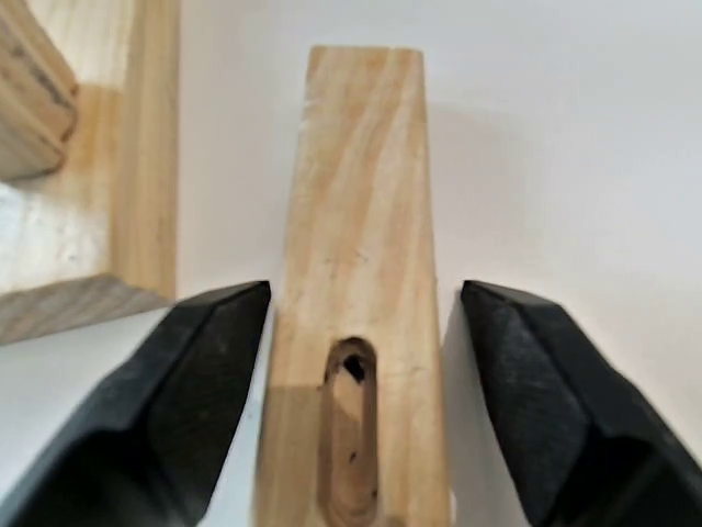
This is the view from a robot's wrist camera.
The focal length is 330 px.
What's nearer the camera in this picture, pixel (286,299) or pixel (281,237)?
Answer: Pixel (286,299)
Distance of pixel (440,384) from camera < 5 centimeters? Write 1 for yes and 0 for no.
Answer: 0
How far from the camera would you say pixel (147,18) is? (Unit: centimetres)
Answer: 11.1 centimeters
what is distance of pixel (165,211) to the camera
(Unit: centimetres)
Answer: 10.2 centimeters
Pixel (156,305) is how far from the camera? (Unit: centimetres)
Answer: 9.4 centimeters
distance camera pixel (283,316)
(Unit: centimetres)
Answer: 7.9 centimeters
